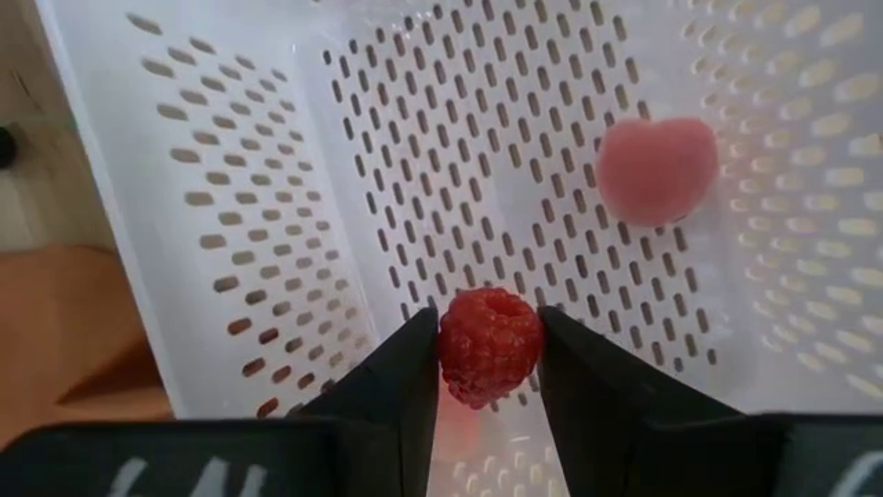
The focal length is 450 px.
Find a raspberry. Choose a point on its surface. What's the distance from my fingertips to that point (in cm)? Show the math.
Where the fingertips would meet: at (494, 325), depth ≈ 10.9 cm
Raspberry: at (486, 344), depth ≈ 9.2 cm
Ahead = object depth - fingertip depth = 9.2 - 10.9 = -1.7 cm
Right of the fingertips ≈ -0.3 cm
Down from the fingertips ≈ 0.1 cm
Straight-line distance = √(ahead² + right² + down²) = √((-1.7)² + (-0.3)² + 0.1²) = 1.7 cm
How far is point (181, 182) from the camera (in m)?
0.106
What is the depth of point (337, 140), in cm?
16.6
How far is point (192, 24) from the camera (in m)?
0.121
